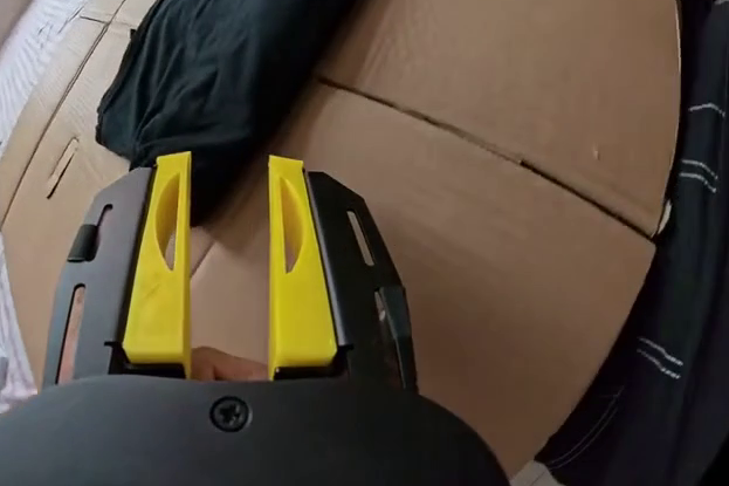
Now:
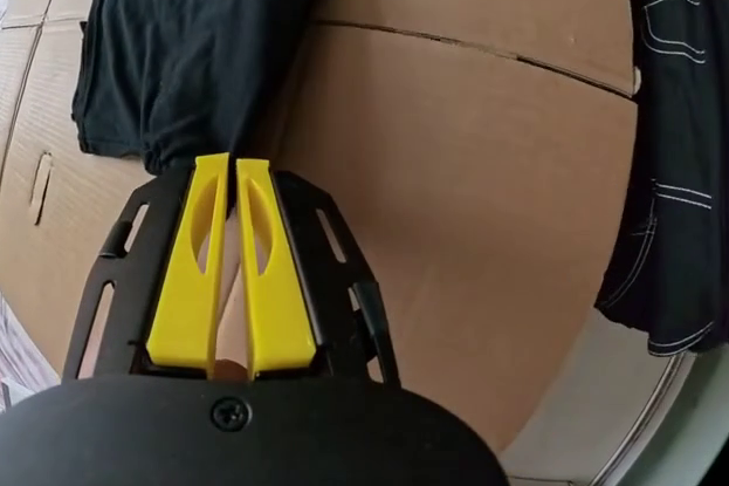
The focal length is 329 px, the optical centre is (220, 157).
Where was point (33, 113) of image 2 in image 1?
[78, 100]
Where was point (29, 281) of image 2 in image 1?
[28, 245]
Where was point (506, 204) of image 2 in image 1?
[453, 319]
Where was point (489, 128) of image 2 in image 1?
[459, 231]
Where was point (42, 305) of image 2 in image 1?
[30, 269]
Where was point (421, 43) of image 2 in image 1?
[414, 124]
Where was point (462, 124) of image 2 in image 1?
[430, 220]
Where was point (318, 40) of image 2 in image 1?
[317, 99]
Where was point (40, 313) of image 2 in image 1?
[26, 276]
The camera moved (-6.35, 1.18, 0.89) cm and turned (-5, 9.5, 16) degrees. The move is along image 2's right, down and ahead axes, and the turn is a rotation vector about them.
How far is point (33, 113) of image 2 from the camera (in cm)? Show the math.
Same point in image 1: (78, 100)
Lens distortion: too large to triangulate
Estimated depth ≈ 52.5 cm
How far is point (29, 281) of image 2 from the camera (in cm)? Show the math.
Same point in image 1: (28, 245)
Lens distortion: too large to triangulate
Estimated depth ≈ 48.3 cm
